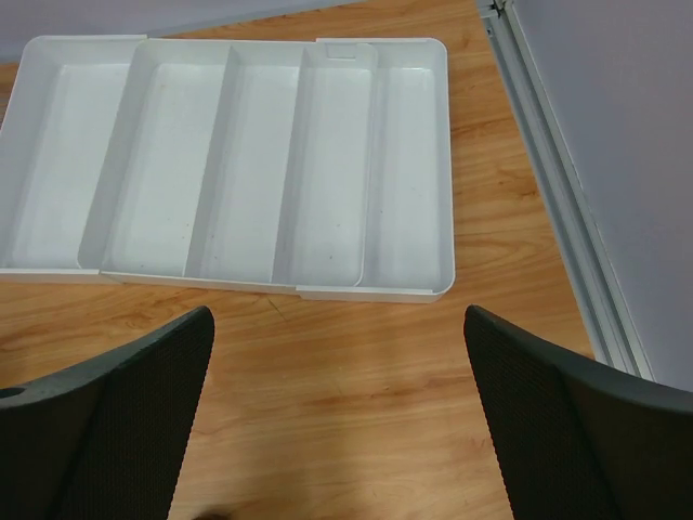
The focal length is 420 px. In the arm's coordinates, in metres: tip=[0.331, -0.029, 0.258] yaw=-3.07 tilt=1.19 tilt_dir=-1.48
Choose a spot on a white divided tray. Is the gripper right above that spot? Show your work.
White divided tray: pixel (368, 290)
Spot straight below the gripper: (355, 366)
Gap right in the picture: about 0.012 m
Gap up in the picture: about 0.059 m
Picture right, in the arm's axes = (cos(yaw), sin(yaw)) = (cos(-3.07), sin(-3.07)) = (-0.997, -0.072)
Picture up, in the arm's axes = (-sin(yaw), cos(yaw)) = (0.072, -0.997)
Move = gap right * picture right + gap up * picture up = 0.012 * (-0.997, -0.072) + 0.059 * (0.072, -0.997) = (-0.008, -0.060) m
New position = tip + move = (0.331, -0.029) + (-0.008, -0.060) = (0.323, -0.089) m
Length of the move = sqrt((-0.008)^2 + (-0.060)^2) = 0.061 m
Lined up (within 0.02 m)? 0.061 >= 0.02, so no
